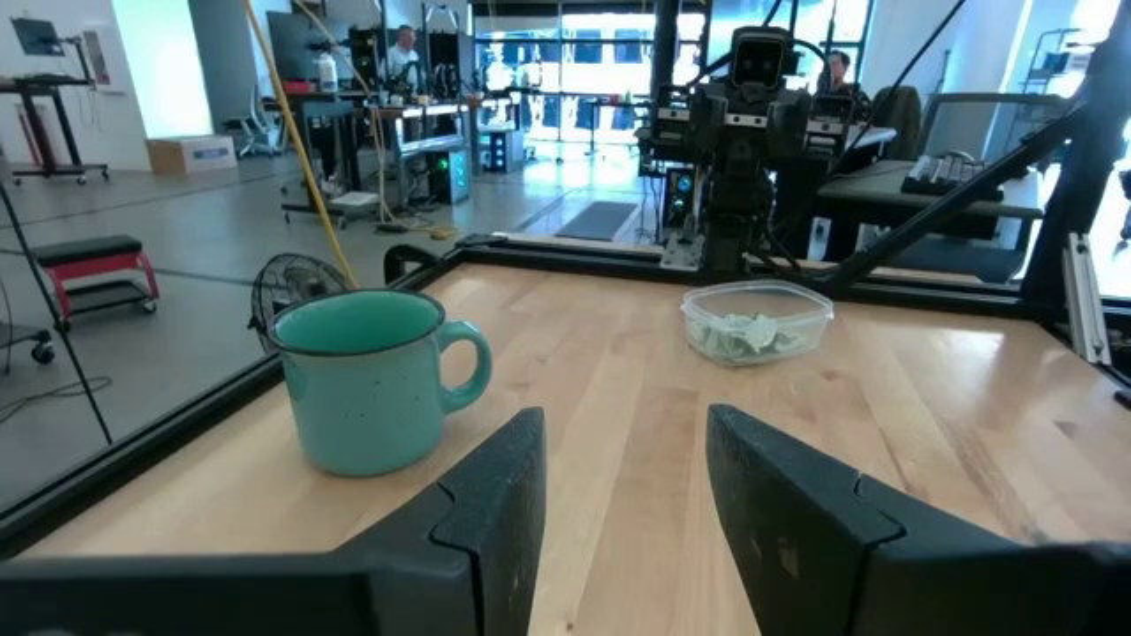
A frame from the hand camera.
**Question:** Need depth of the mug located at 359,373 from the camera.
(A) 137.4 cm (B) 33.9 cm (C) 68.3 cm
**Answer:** B

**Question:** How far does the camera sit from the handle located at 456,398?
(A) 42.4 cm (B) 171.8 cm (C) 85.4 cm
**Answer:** A

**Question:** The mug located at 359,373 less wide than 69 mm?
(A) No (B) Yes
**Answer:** A

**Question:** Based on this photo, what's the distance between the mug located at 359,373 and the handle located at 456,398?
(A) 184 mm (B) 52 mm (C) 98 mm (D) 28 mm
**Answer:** C

